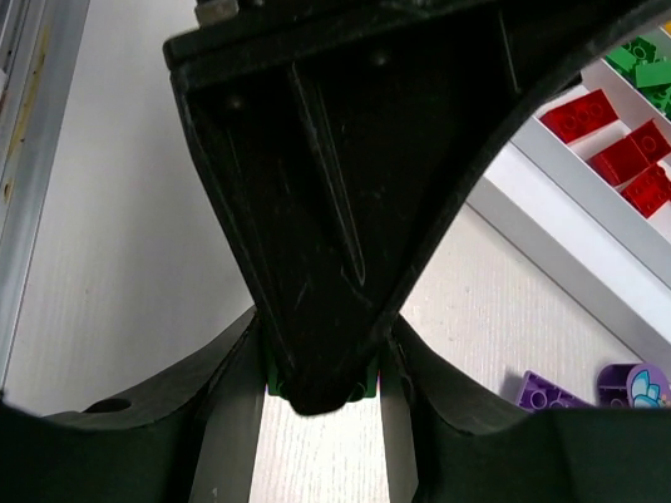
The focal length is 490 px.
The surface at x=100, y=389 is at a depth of 308 millimeters.
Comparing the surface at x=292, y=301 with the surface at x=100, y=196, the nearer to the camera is the surface at x=292, y=301.
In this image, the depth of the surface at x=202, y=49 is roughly 91 millimeters.
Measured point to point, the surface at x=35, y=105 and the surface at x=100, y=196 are 90 millimeters apart.
